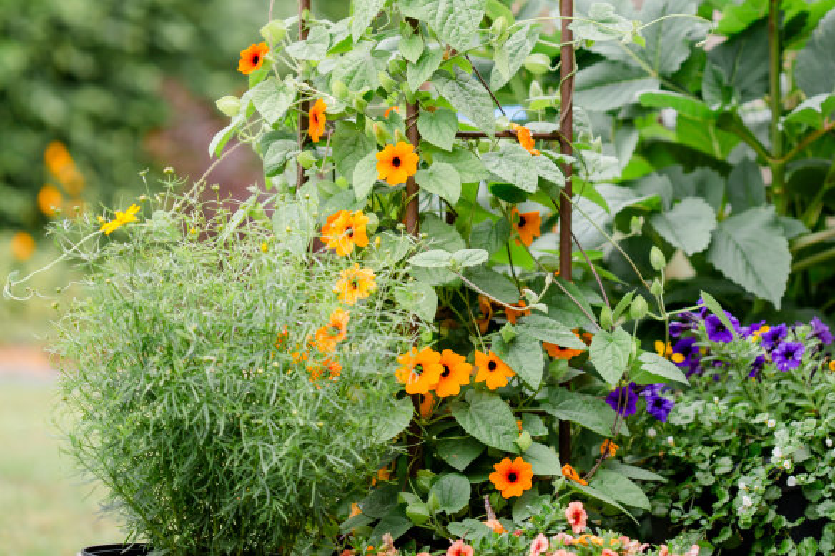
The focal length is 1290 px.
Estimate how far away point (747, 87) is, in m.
1.539
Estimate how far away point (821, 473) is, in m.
1.134
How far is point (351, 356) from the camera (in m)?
1.022
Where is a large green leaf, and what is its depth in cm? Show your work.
Pixel: (752, 253)
Opposite edges: (732, 216), (779, 305)
Apparent size = sqrt((779 - 732)^2 + (305 - 216)^2) = 101 px
Real size ≈ 11.0 cm
Depth = focal length * real size / apparent size = 1290 * 11.0 / 101 = 140.5 cm
